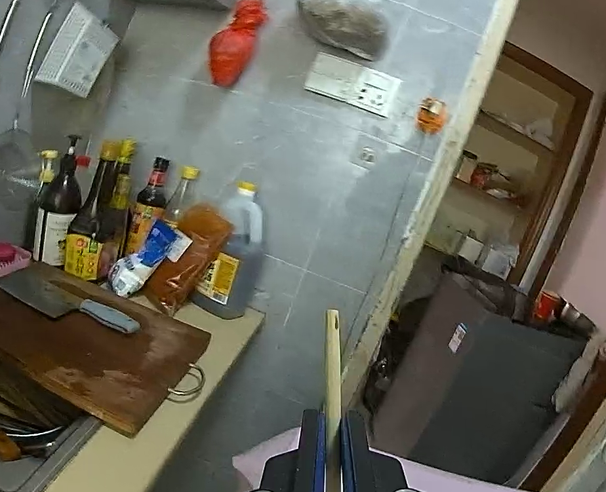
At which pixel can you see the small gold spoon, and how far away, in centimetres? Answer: Small gold spoon not visible.
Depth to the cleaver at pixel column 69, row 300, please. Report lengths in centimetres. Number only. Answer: 55.1
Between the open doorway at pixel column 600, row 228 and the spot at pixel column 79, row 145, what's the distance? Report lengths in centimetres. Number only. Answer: 182.8
